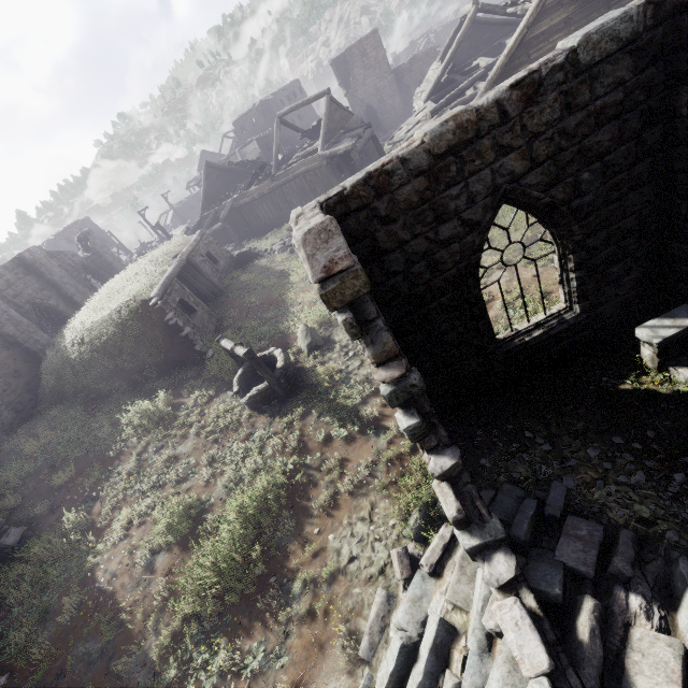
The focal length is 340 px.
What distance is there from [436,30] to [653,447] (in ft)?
313

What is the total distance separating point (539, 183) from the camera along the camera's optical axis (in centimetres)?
532

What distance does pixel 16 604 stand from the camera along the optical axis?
7578 mm

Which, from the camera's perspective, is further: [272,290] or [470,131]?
[272,290]

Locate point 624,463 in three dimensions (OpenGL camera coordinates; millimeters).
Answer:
(4503, -1927, -5531)

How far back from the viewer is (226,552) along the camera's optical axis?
6.49 metres

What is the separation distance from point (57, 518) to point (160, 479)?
299 centimetres

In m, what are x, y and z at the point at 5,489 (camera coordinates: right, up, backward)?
(-10.69, -4.60, -10.88)

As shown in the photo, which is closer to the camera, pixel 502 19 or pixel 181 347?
pixel 181 347

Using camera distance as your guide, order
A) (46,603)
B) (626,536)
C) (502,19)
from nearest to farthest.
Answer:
(626,536) → (46,603) → (502,19)

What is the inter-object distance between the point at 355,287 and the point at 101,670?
8.00m

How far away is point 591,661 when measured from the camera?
3.51 m

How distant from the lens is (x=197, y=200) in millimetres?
62688

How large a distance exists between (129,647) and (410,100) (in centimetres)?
5328

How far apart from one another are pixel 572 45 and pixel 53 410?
17778mm

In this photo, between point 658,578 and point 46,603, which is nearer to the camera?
point 658,578

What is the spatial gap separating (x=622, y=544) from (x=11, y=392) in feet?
66.4

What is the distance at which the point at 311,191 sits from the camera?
84.2 feet

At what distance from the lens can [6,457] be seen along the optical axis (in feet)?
38.9

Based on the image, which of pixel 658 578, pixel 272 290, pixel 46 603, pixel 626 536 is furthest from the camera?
pixel 272 290

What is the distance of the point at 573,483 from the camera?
561cm

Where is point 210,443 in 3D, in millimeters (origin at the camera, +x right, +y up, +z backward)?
(-3842, -2854, -9875)

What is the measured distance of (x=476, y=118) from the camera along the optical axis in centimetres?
468
